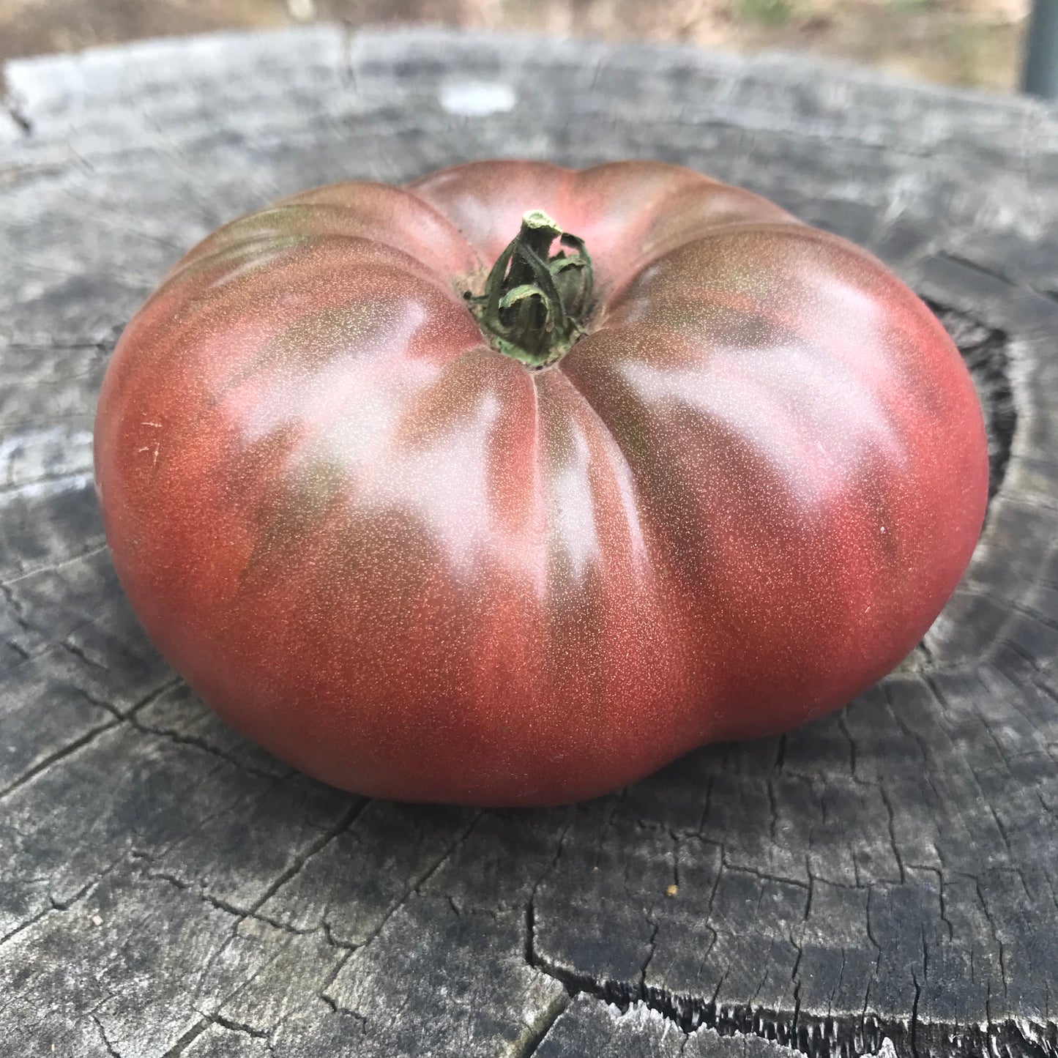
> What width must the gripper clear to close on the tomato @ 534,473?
4.4 inches.
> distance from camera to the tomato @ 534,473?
7.8 inches.
